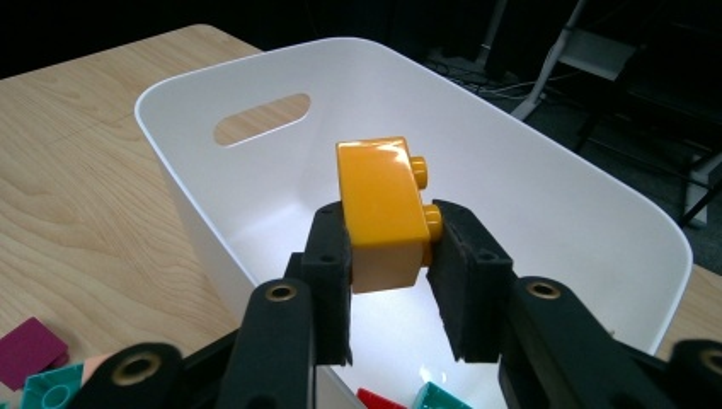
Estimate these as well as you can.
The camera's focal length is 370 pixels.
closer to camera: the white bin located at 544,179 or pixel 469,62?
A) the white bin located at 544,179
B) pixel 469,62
A
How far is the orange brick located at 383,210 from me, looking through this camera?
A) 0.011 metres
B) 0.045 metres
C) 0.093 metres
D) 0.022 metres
C
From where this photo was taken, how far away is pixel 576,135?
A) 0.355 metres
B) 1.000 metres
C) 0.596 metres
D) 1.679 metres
D
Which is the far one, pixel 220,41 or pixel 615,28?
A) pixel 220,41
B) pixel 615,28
B
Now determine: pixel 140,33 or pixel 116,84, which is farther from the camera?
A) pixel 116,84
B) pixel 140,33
B
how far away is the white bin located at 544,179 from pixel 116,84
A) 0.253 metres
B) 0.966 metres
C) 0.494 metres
C
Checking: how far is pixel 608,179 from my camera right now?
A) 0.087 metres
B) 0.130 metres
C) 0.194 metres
C
